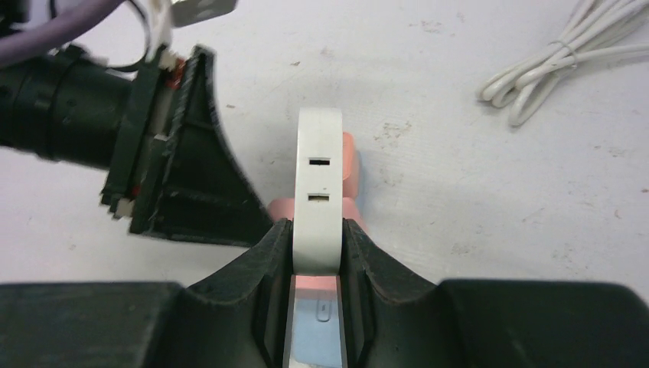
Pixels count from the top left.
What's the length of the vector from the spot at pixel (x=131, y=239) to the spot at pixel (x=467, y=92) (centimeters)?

~37.7 cm

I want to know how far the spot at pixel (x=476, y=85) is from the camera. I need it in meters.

I'd say 0.327 m.

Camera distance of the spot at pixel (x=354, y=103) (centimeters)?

The spot at pixel (x=354, y=103) sits about 35.3 cm away.

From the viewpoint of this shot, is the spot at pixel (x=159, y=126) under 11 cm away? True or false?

false

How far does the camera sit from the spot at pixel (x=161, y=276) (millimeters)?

It's about 322 mm away.

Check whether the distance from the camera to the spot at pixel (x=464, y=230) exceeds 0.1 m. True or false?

true

